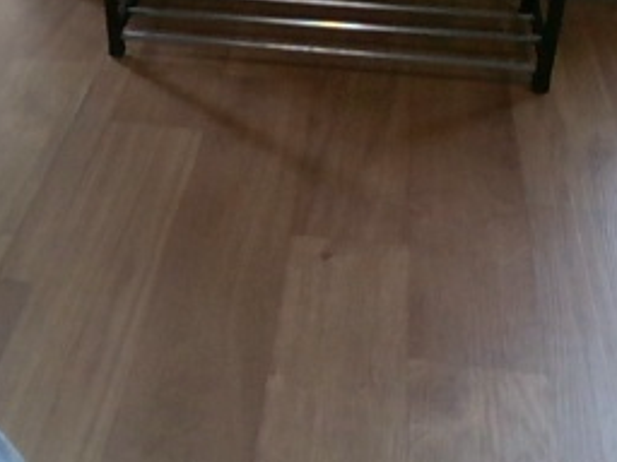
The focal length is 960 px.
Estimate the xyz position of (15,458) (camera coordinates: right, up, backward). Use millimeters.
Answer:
(-204, -158, -677)

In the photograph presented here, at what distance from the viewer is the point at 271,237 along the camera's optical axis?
877 millimetres

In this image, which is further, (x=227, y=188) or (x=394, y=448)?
(x=227, y=188)

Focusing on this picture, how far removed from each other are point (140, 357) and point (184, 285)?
0.280ft

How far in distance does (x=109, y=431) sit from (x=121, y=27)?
0.576m

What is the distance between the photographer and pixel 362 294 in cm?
82.8

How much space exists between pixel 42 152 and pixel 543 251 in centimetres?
48.9

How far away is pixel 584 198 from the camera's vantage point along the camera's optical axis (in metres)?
0.945

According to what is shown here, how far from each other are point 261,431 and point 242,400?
31 millimetres

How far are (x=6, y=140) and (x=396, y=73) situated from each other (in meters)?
0.445

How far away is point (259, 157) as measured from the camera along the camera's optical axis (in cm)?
96.8

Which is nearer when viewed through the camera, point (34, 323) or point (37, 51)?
point (34, 323)

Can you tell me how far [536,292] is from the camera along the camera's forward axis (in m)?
0.843

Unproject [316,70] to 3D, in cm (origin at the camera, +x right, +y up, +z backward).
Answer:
(0.9, 18.5, -110.2)

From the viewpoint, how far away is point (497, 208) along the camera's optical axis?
92.5 centimetres

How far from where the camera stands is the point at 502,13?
49.14 inches

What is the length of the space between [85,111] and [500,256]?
1.489ft

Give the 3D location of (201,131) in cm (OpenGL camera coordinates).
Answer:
(-11.2, 10.5, -99.6)

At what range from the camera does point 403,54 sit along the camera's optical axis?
114.0 centimetres

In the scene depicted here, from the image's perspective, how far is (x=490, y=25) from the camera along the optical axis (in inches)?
47.87
